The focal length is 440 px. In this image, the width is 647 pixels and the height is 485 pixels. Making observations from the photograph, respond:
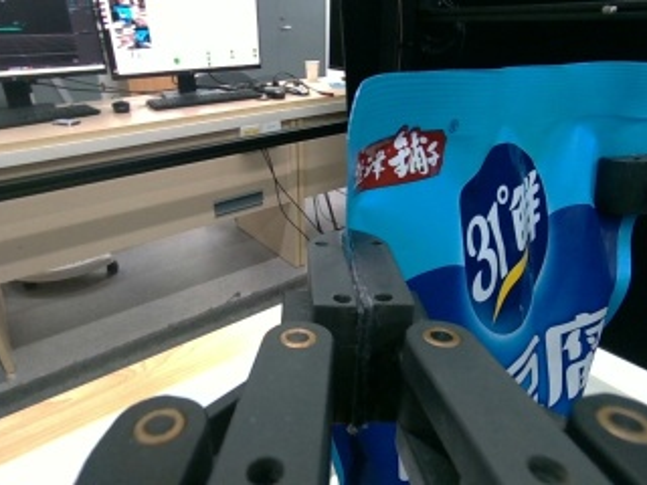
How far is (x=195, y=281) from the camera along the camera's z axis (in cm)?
188.5

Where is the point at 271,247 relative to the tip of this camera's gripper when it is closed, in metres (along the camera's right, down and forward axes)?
(-0.258, 0.017, 2.023)

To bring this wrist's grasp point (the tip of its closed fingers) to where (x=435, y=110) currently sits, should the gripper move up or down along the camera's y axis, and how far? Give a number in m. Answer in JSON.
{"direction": "up", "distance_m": 0.047}

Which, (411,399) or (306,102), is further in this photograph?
(306,102)

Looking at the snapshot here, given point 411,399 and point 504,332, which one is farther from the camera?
point 504,332

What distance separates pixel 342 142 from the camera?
1885 millimetres

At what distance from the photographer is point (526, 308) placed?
175 mm

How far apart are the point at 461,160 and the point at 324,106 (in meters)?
1.625

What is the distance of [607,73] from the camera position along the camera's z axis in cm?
16.4

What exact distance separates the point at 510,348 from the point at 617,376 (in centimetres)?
47.2

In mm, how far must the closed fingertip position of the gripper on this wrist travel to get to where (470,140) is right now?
67

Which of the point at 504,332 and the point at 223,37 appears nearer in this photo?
the point at 504,332

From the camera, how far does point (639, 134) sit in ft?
0.573

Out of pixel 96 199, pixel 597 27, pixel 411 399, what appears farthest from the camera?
pixel 96 199

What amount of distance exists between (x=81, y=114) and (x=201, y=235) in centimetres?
95.0

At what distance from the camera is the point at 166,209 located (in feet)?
5.026

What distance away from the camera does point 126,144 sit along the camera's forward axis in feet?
4.276

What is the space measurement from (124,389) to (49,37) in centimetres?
143.4

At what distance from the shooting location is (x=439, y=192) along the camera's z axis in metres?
0.146

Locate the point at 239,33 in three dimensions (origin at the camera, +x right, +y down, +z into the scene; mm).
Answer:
(-348, -865, 1789)

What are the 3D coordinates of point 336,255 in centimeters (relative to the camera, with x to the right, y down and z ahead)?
(0.3, 0.3, 10.9)

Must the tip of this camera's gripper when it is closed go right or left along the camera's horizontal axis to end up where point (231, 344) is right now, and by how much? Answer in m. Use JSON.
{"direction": "left", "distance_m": 0.135}

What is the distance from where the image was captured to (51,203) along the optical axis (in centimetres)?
129.6

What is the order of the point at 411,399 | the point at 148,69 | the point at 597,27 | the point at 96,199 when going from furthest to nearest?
the point at 148,69 > the point at 96,199 > the point at 597,27 > the point at 411,399

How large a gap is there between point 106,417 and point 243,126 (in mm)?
1208

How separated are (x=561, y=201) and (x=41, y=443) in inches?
21.65

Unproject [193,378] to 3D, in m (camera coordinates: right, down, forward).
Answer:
(-0.164, 0.172, 0.543)
